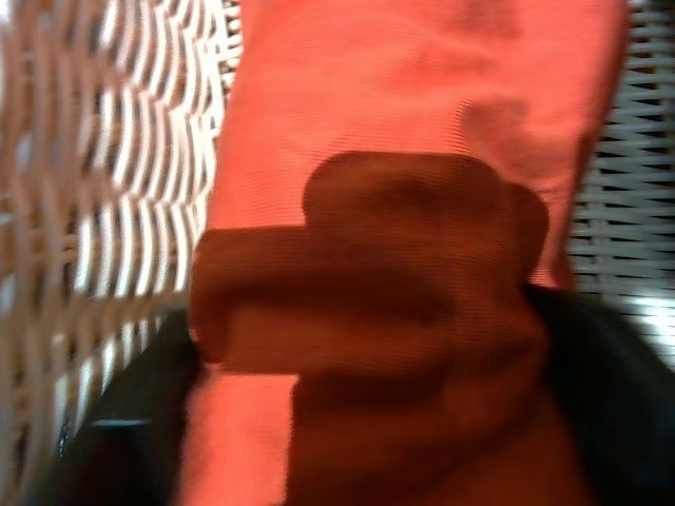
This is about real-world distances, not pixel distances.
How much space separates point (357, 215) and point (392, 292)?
16mm

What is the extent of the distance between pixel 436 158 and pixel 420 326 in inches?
1.30

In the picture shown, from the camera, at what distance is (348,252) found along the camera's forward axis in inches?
3.06

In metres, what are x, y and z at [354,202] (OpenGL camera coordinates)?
(0.004, 0.010, -0.079)

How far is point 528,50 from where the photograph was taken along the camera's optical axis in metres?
0.099

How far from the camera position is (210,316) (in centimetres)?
8.4

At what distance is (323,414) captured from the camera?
76 millimetres

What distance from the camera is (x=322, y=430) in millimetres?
76

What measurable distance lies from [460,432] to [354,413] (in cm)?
2.1

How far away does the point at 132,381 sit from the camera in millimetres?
77

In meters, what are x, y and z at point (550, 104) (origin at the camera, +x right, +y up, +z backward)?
(0.051, 0.037, -0.098)

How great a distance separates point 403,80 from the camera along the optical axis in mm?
92

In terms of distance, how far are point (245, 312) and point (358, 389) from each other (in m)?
0.026

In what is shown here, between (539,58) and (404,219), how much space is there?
5.7 centimetres

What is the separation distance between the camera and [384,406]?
78mm

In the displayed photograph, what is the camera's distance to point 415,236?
3.14 inches

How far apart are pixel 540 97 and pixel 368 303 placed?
6.6cm

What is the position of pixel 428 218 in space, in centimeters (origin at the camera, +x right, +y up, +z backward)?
(1.8, 0.8, -8.1)
